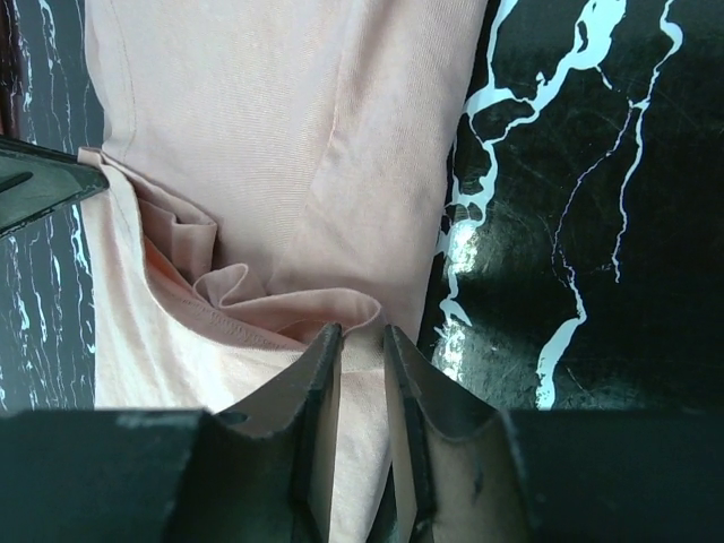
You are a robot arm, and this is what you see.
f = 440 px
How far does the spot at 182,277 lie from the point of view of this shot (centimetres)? The depth of the spot at 182,277 is 21.6 cm.
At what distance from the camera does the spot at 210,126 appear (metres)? The z-distance from the camera to the spot at 210,126 is 0.207 m.
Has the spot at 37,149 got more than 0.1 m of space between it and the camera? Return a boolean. true
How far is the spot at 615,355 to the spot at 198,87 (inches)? Between the spot at 615,355 and the spot at 198,87, the distance is 8.1 in.
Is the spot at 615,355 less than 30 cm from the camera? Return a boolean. true
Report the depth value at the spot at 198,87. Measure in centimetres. Looking through the camera, the spot at 198,87 is about 20.8 cm away.
